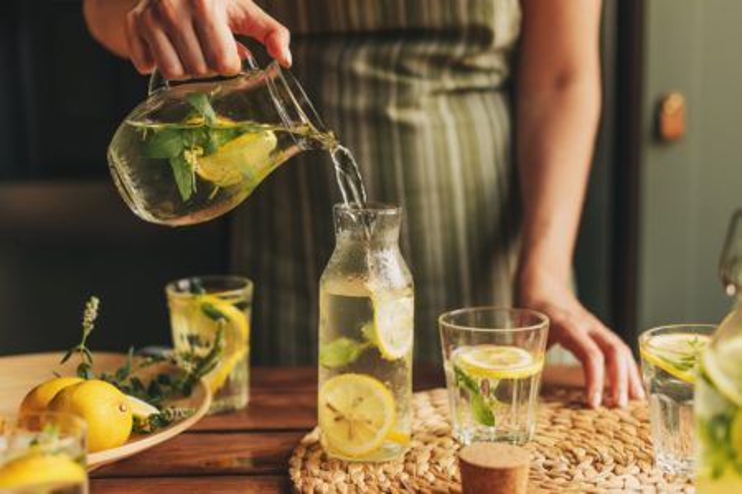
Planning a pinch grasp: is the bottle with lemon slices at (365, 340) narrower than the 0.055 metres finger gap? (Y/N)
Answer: N
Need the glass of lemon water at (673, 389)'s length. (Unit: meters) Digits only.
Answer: 0.12
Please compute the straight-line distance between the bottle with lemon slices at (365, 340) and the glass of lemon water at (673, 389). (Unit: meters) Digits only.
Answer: 0.25
